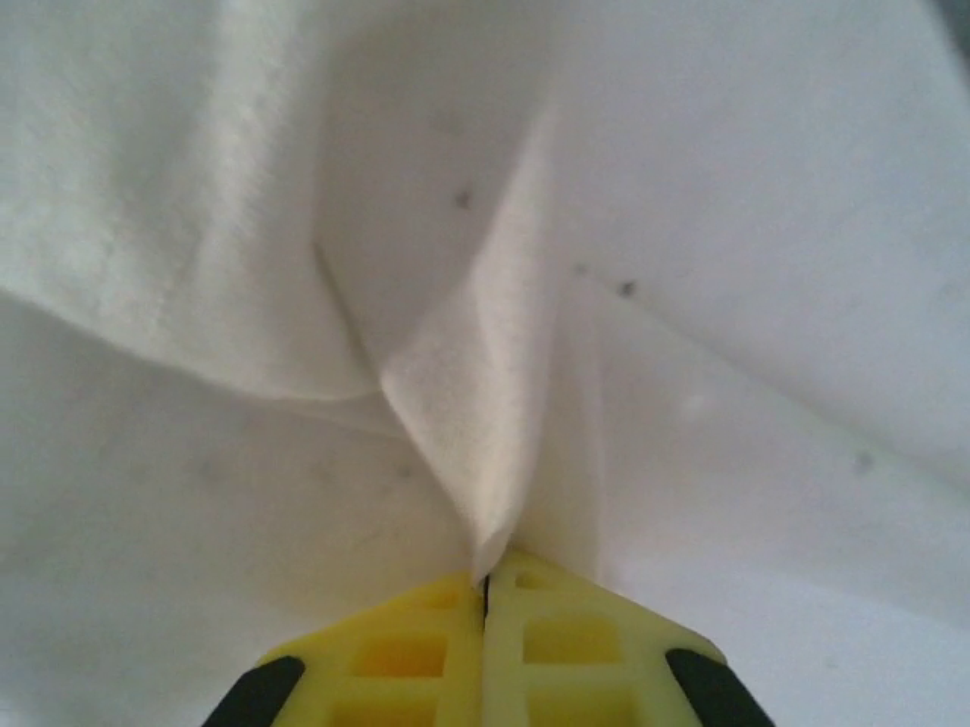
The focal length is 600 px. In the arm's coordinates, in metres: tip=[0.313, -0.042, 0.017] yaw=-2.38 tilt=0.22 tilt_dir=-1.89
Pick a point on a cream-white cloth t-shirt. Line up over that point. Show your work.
Cream-white cloth t-shirt: at (485, 455)
Going straight down, the gripper lands at: (478, 559)
Gap right in the picture ≈ 0.001 m
Gap up in the picture ≈ 0.021 m
Picture right, in the arm's axes = (cos(yaw), sin(yaw)) = (cos(-2.38), sin(-2.38)) = (-0.724, -0.690)
Picture up, in the arm's axes = (-sin(yaw), cos(yaw)) = (0.690, -0.724)
Move = gap right · picture right + gap up · picture up = 0.001 · (-0.724, -0.690) + 0.021 · (0.690, -0.724) = (0.014, -0.016) m
New position = tip + move = (0.313, -0.042) + (0.014, -0.016) = (0.327, -0.058) m
Length of the move = √(0.014² + (-0.016)²) = 0.021 m
Lined up already (within 0.02 m)? 0.021 ≥ 0.02, so no
